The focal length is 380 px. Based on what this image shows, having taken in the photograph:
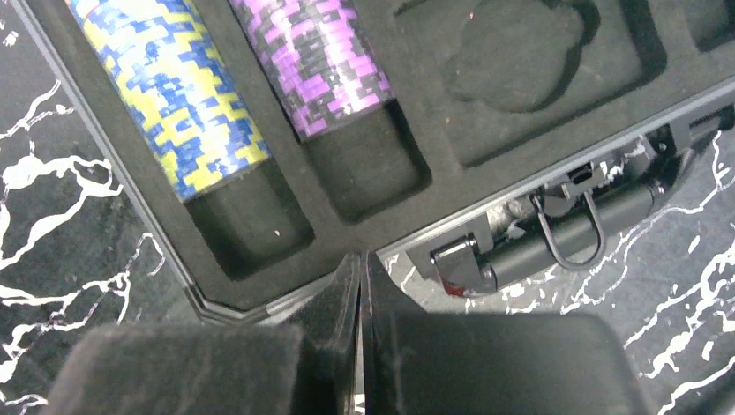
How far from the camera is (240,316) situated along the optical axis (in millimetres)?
154

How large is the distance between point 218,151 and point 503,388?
0.12 meters

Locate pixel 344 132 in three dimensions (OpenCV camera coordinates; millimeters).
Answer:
(-10, -32, 165)

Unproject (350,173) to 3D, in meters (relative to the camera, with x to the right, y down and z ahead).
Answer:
(-0.007, -0.015, 0.169)

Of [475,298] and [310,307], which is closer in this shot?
[310,307]

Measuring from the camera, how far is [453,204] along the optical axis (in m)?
0.15

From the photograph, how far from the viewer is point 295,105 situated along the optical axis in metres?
0.13

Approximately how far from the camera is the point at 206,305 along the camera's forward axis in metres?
0.15

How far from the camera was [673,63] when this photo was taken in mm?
150

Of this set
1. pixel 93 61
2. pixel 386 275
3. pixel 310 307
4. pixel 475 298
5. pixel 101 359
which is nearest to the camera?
pixel 101 359

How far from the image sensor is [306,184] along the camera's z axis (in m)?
0.15

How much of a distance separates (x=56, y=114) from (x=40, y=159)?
0.02 meters

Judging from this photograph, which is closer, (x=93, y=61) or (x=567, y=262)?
(x=93, y=61)

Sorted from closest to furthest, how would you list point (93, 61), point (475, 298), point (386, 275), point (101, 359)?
point (101, 359)
point (386, 275)
point (93, 61)
point (475, 298)

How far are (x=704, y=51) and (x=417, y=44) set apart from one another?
0.12m

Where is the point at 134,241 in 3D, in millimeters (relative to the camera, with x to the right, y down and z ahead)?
(-123, 18, 199)

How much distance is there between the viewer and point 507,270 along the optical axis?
0.19 meters

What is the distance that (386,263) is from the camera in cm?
20.9

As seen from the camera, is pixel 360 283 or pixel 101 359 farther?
pixel 360 283

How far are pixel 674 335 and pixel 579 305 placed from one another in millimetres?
65

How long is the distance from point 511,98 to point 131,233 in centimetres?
19.9

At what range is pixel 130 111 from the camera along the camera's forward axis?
13.3 centimetres

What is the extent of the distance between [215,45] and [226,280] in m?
0.09
